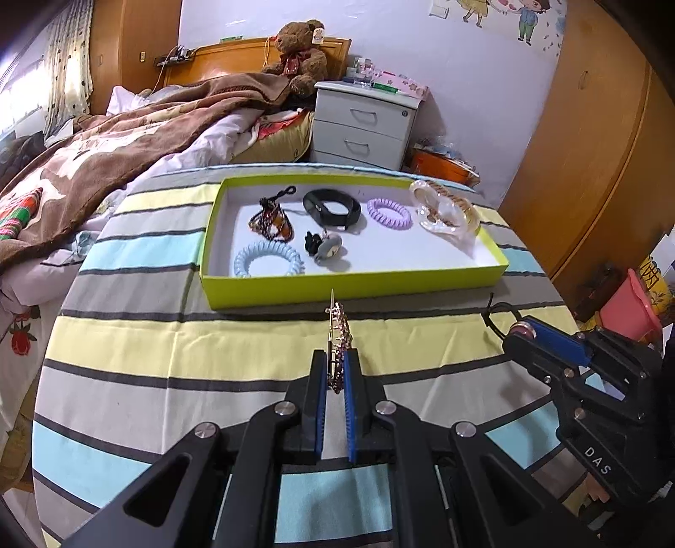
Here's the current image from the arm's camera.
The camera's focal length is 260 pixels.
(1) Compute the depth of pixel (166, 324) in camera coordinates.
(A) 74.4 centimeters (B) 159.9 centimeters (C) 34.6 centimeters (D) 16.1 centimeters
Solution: (D)
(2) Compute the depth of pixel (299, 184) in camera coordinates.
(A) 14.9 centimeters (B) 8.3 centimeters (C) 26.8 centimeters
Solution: (C)
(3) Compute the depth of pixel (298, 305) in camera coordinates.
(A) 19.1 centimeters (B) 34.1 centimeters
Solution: (A)
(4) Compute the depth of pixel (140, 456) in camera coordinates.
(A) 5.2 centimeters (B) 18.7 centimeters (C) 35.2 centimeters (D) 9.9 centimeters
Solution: (D)
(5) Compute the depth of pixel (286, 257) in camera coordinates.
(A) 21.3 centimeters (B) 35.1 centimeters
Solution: (A)
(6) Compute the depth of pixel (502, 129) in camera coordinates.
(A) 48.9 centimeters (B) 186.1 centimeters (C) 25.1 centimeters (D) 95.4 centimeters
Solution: (D)
